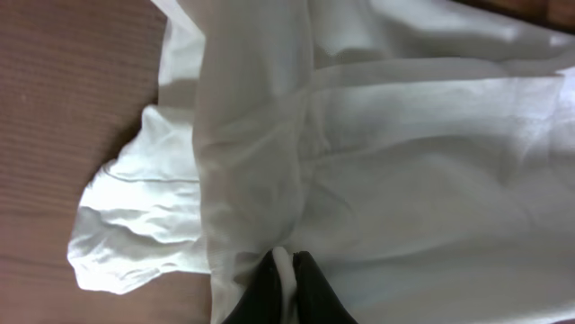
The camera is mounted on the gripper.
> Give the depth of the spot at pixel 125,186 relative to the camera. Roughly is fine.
The depth of the spot at pixel 125,186 is 6 inches.
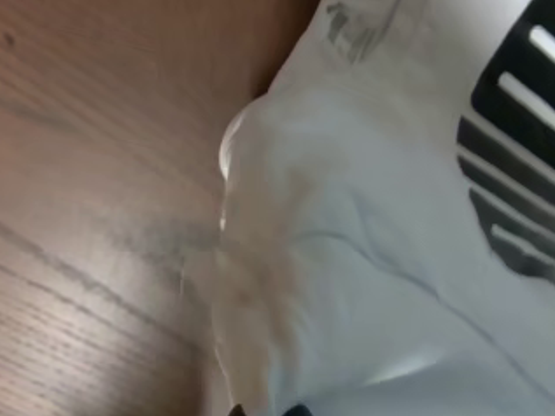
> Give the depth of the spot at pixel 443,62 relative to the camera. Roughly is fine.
The depth of the spot at pixel 443,62 is 12 inches.
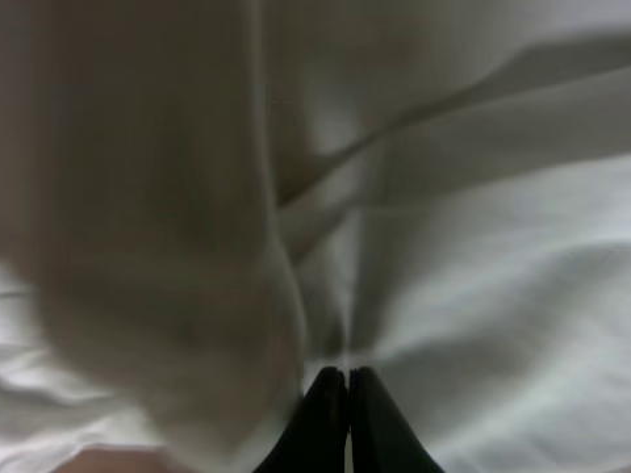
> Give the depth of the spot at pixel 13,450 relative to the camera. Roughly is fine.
The depth of the spot at pixel 13,450 is 5 inches.
